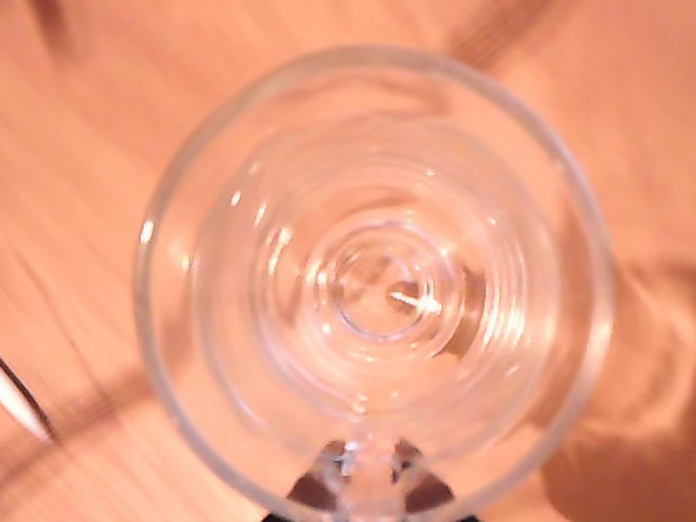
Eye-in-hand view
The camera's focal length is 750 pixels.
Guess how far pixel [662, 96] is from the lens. It's 10.8 inches away.
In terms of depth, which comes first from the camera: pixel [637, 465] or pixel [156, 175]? Pixel [637, 465] is nearer.
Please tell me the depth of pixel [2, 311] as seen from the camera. 12.1 inches.
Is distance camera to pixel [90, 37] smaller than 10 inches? No.
